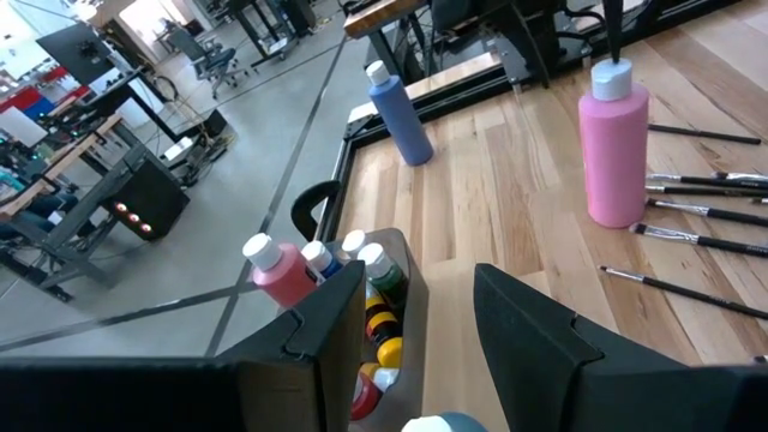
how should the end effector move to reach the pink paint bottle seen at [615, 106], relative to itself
170 mm to the right, 35 mm up and 221 mm forward in the hand's frame.
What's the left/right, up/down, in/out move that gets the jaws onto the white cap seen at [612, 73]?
The white cap seen at [612, 73] is 160 mm to the right, 59 mm up and 216 mm forward.
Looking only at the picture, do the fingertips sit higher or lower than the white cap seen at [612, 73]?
The fingertips are lower in the picture.
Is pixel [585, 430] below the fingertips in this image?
Yes.
